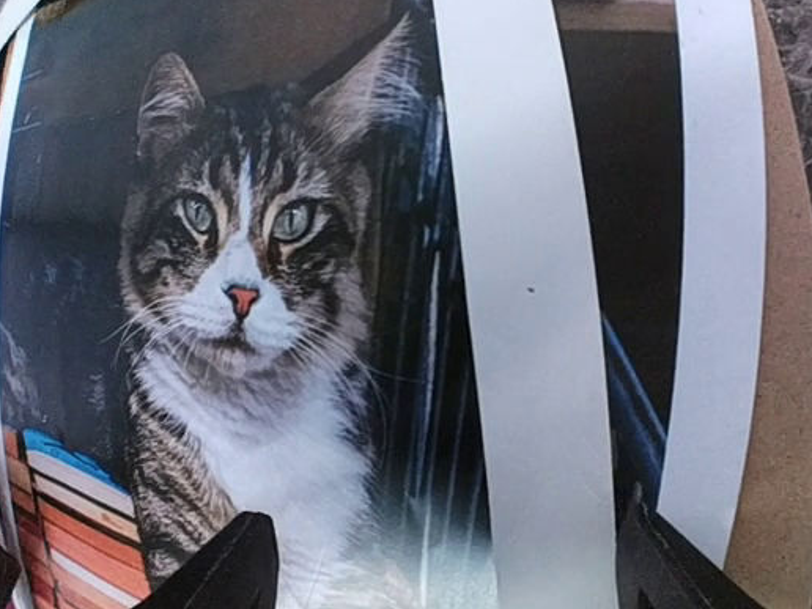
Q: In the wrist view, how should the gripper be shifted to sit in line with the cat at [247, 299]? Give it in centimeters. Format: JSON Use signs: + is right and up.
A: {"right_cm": -5.1, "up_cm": 2.4}
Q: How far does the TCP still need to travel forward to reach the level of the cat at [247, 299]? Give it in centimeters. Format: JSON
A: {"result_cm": 5.3}
